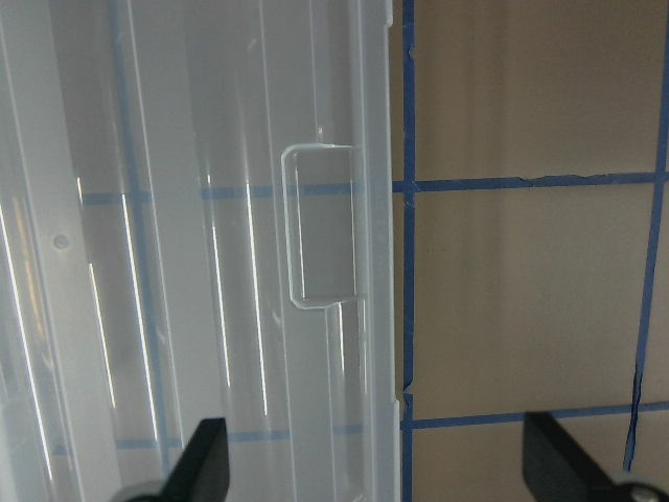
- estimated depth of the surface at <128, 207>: 16.7 inches
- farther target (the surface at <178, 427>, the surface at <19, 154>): the surface at <178, 427>
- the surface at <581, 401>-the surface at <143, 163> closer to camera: the surface at <143, 163>
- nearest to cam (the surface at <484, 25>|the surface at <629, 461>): the surface at <484, 25>
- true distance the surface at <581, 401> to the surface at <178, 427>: 16.0 inches
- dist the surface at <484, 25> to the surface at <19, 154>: 16.0 inches
